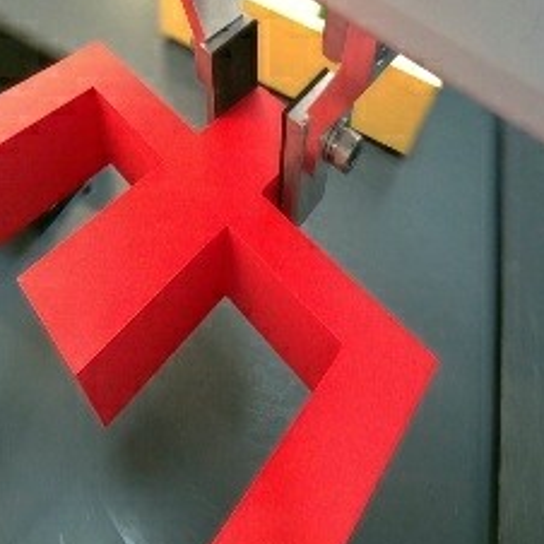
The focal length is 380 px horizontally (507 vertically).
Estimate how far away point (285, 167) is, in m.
0.126
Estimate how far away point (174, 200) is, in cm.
12.6
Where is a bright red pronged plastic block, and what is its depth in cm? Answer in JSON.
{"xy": [198, 225], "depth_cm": 12.1}
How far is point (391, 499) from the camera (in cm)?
18.4
